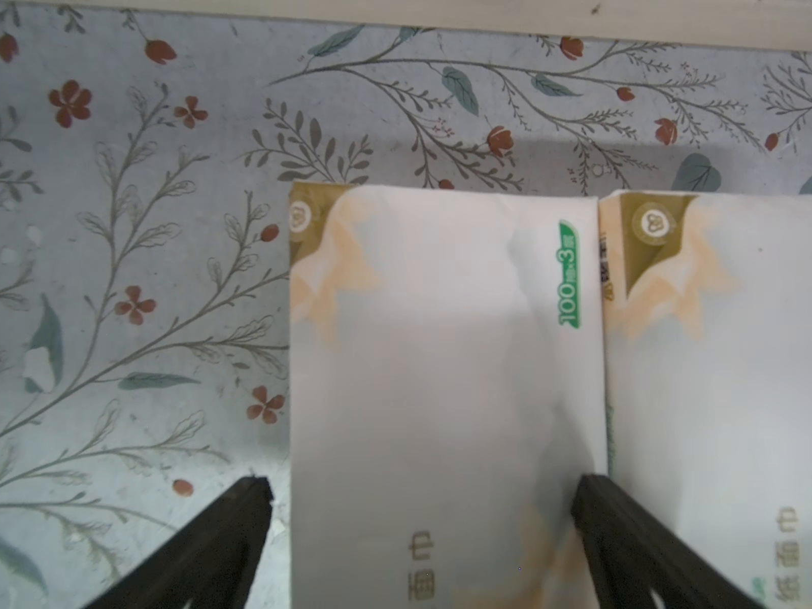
Which side of the fingers is the inner white pack at (x=446, y=333) on, and how far over? Right by 0.4 cm.
